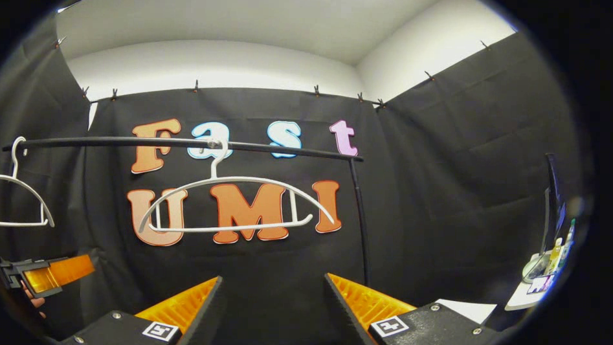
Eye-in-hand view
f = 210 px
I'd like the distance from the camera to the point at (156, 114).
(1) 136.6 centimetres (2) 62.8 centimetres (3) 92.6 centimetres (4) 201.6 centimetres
3

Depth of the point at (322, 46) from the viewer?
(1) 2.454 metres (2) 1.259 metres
1

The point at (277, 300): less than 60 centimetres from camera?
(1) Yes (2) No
2

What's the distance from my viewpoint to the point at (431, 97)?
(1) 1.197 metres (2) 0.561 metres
1

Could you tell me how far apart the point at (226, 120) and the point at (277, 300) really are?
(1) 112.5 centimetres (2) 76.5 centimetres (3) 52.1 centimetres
1

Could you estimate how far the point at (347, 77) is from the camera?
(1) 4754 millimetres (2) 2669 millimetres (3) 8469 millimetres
2

